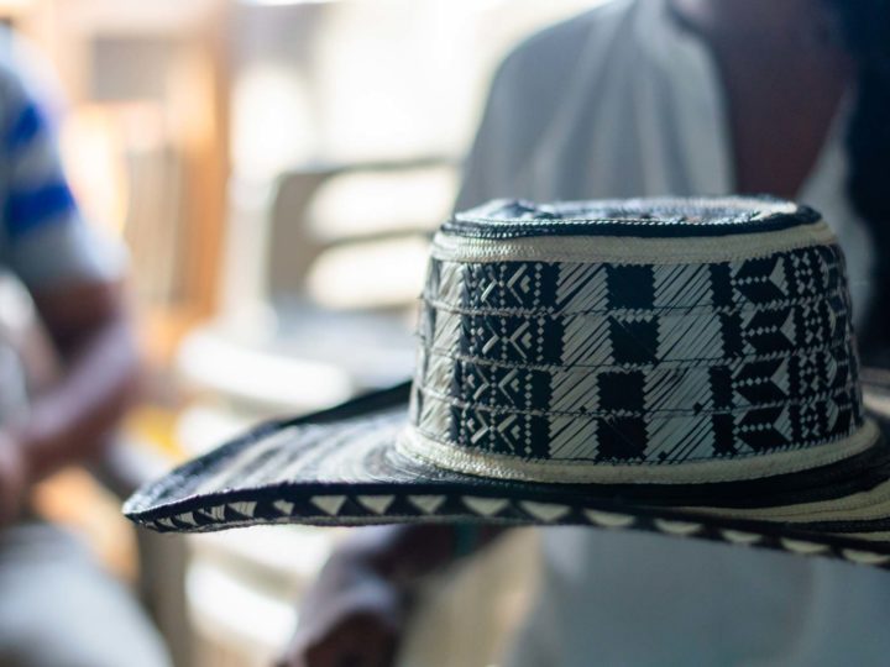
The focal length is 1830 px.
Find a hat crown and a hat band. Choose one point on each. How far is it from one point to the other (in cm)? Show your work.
Hat crown: at (634, 342), depth: about 70.9 cm
Hat band: at (633, 471), depth: about 71.5 cm
Offset in the image plane: about 5.0 cm
Depth offset = 71.5 - 70.9 = 0.6 cm
Total distance = sqrt(offset in the image plane^2 + depth offset^2) = sqrt(5.0^2 + 0.6^2) = 5.0 cm
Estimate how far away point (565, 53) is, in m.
1.067
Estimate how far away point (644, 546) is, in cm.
97.9
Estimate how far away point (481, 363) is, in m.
0.735
